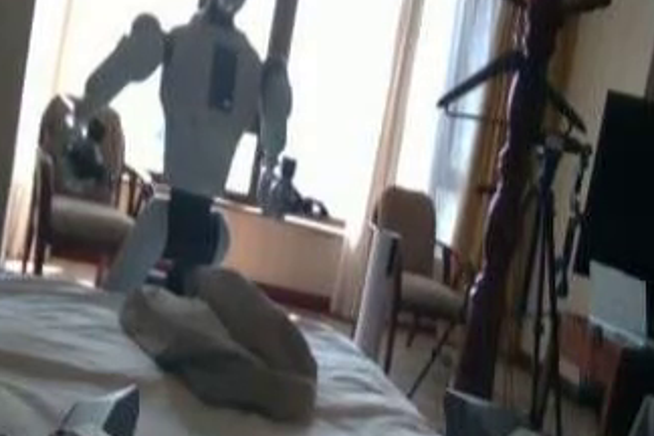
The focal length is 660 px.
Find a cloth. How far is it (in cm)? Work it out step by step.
Pixel: (227, 340)
Opposite edges: (177, 295), (301, 419)
Size in the image = sqrt((301 - 177)**2 + (419 - 295)**2) = 175 px
True size ~ 38.0 cm
Distance = focal length * true size / size in the image = 660 * 38.0 / 175 = 143.3 cm
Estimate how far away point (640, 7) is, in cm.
469.2
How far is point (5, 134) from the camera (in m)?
3.242
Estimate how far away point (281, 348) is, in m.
1.411
